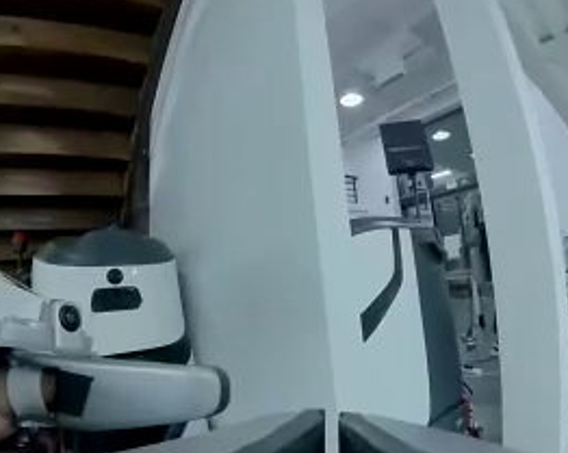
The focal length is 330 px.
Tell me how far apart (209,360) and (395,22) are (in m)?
6.049

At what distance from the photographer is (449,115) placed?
695.5cm

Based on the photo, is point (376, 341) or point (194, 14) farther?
point (194, 14)

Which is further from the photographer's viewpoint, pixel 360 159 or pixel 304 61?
pixel 360 159

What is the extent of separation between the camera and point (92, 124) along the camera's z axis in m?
1.662

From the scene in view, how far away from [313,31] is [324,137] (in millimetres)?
301

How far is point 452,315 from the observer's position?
122.3 centimetres

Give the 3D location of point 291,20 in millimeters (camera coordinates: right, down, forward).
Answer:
(7, -522, 767)

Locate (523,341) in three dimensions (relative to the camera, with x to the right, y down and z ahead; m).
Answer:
(0.875, 0.420, 0.967)

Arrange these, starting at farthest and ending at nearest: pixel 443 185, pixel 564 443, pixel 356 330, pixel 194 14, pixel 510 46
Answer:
pixel 443 185, pixel 194 14, pixel 510 46, pixel 564 443, pixel 356 330

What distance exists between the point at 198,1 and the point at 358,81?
19.498 ft

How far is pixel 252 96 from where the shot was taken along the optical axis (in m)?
0.921

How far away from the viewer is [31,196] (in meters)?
1.763

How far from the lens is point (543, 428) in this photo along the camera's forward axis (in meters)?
0.857

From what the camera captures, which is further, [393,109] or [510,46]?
[393,109]

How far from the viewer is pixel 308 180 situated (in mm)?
689

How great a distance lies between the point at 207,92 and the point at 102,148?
32.78 inches

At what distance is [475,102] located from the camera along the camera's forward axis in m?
1.161

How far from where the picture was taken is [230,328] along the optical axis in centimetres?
104.6

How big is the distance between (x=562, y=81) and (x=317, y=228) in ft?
11.567

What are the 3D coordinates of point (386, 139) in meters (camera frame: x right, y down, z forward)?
(0.619, -0.539, 1.913)

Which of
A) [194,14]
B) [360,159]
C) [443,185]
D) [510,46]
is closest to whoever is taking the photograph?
[510,46]

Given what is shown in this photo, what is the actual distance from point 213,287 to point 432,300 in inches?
32.58
